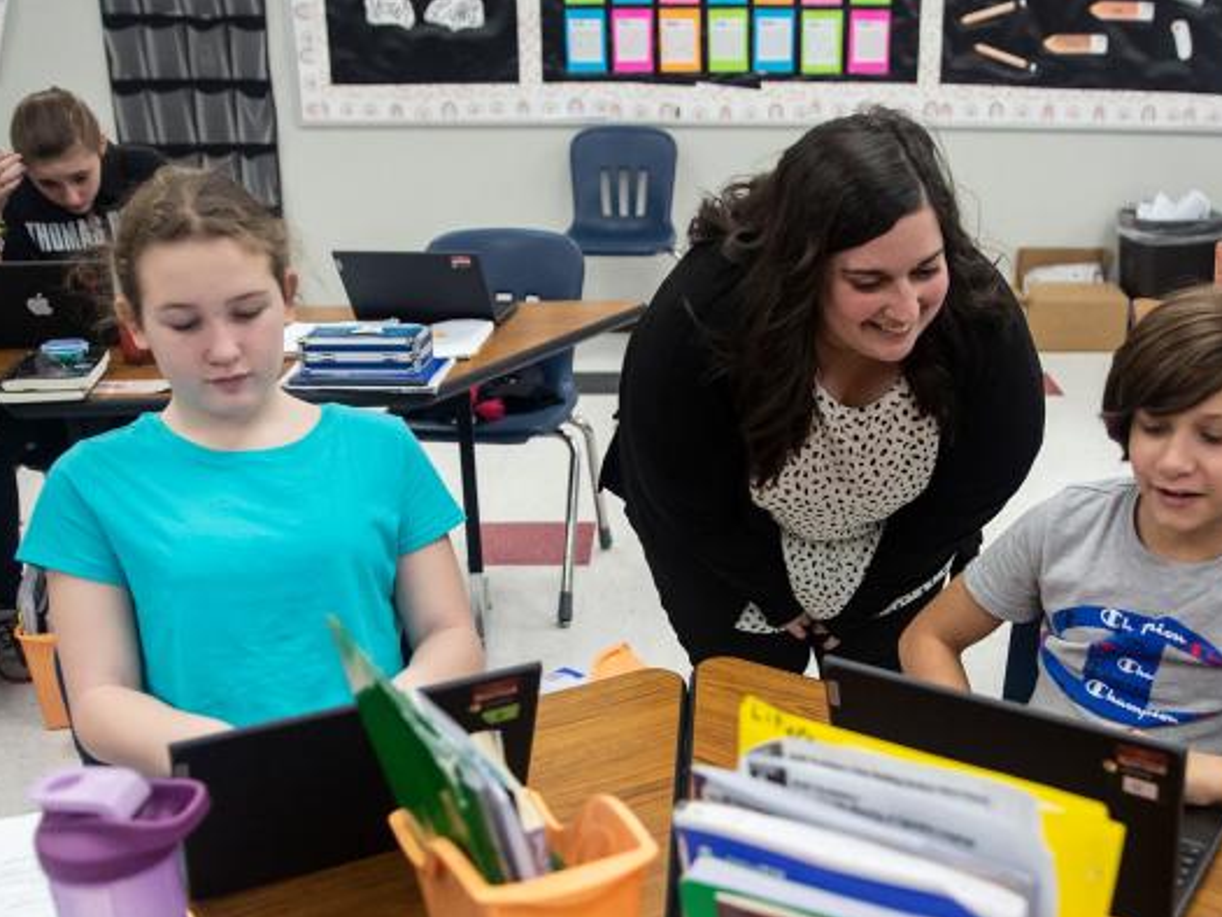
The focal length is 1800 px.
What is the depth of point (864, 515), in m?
2.066
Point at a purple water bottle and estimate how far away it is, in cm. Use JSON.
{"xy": [124, 908], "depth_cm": 109.9}
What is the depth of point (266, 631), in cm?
171.6
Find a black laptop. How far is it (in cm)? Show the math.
Pixel: (1055, 766)
Endpoints: (827, 659), (1213, 855)
Size in the image = sqrt((1213 - 827)^2 + (855 - 659)^2) = 433 px
Actual size: about 30.6 cm
Distance from the camera = focal length * actual size / size in the image = 1800 * 30.6 / 433 = 127.2 cm
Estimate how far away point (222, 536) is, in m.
1.670
